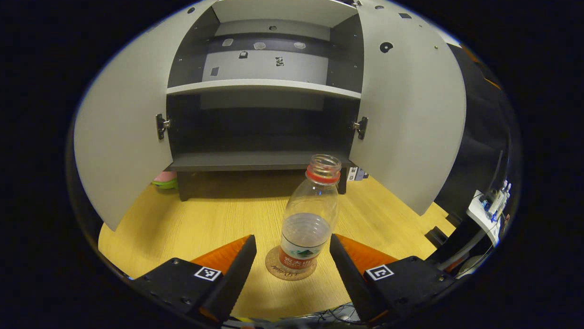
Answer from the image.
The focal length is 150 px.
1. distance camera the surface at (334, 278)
The surface at (334, 278) sits about 0.197 metres away.
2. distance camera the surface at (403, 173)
The surface at (403, 173) sits about 0.220 metres away.
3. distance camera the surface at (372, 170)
The surface at (372, 170) sits about 0.309 metres away.
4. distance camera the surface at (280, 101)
The surface at (280, 101) sits about 0.512 metres away.
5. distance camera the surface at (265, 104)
The surface at (265, 104) sits about 0.507 metres away.
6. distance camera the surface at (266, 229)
The surface at (266, 229) sits about 0.301 metres away.
